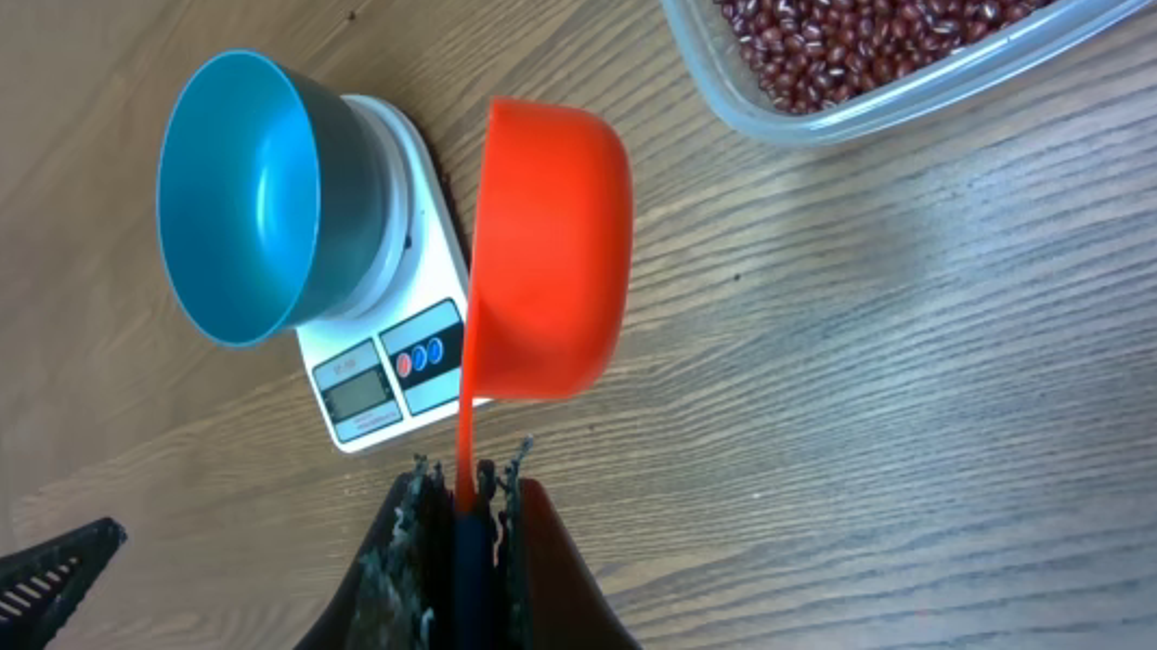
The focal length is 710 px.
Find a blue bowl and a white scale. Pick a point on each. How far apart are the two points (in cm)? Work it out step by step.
Blue bowl: at (269, 176), depth ≈ 46.9 cm
White scale: at (380, 347), depth ≈ 44.1 cm
Difference across the image ≈ 13.5 cm
Depth difference = 46.9 − 44.1 = 2.8 cm
Total distance = √(difference across the image² + depth difference²) = √(13.5² + 2.8²) = 13.8 cm
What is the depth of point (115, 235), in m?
0.713
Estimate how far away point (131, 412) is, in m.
0.694
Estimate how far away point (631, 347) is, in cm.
35.7
